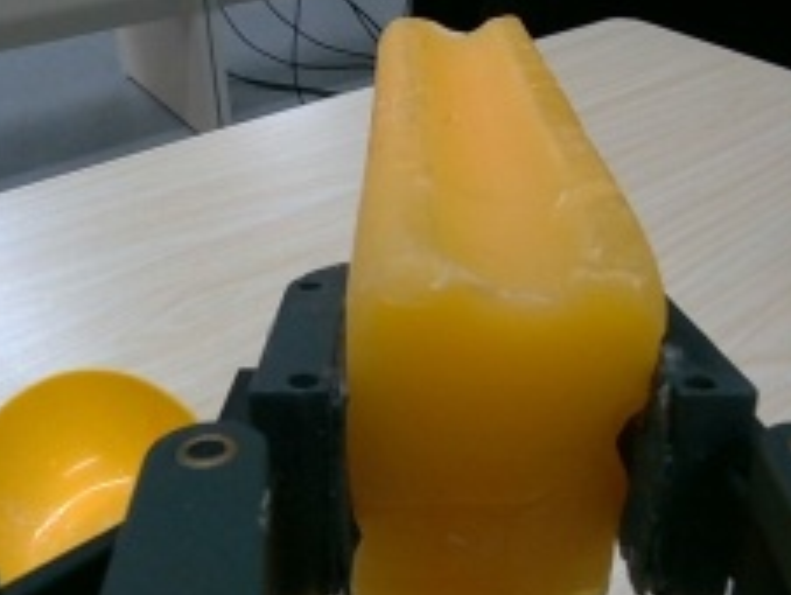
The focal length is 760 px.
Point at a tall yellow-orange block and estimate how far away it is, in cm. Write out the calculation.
Position in the image: (516, 453)
Edges: (348, 355), (656, 355)
Apparent size = 656 - 348 = 308 px
Physical size ~ 3.0 cm
Distance from the camera = focal length * physical size / apparent size = 760 * 3.0 / 308 = 7.4 cm
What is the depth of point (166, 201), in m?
0.432
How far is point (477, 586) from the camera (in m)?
0.085
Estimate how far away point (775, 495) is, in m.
0.065
